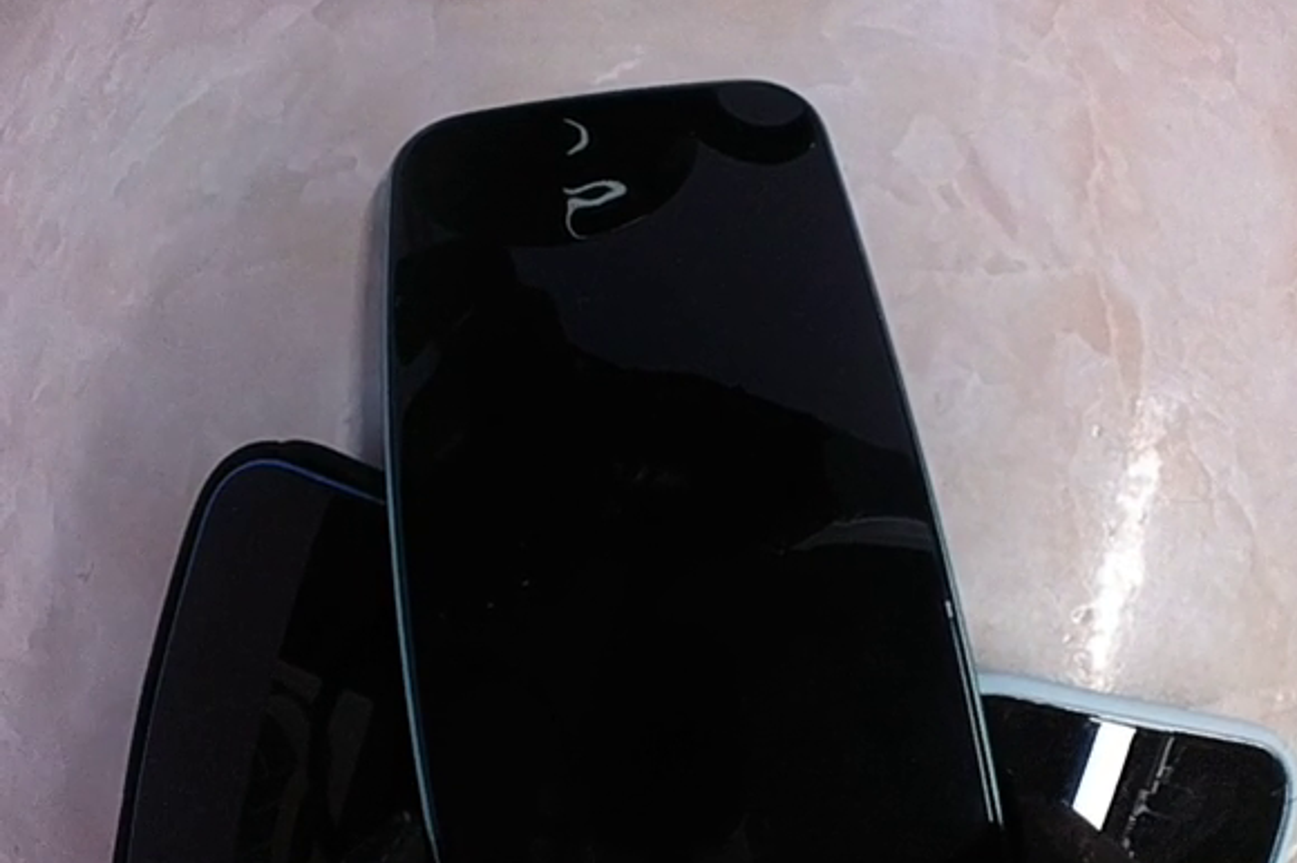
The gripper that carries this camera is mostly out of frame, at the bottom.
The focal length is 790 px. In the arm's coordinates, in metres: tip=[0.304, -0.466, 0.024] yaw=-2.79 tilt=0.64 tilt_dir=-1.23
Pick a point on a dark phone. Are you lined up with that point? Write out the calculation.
Dark phone: pixel (703, 747)
Going straight down, the gripper lands at: (727, 855)
Offset right in the picture ≈ -0.003 m
Offset up in the picture ≈ 0.015 m
Picture right, in the arm's axes = (cos(yaw), sin(yaw)) = (cos(-2.79), sin(-2.79)) = (-0.939, -0.344)
Picture up, in the arm's axes = (-sin(yaw), cos(yaw)) = (0.344, -0.939)
Move = offset right · picture right + offset up · picture up = -0.003 · (-0.939, -0.344) + 0.015 · (0.344, -0.939) = (0.008, -0.013) m
Target = tip + move = (0.304, -0.466) + (0.008, -0.013) = (0.312, -0.479) m
Distance to move = √(0.008² + (-0.013)²) = 0.015 m
Lined up (within 0.02 m)? 0.015 < 0.02, so yes
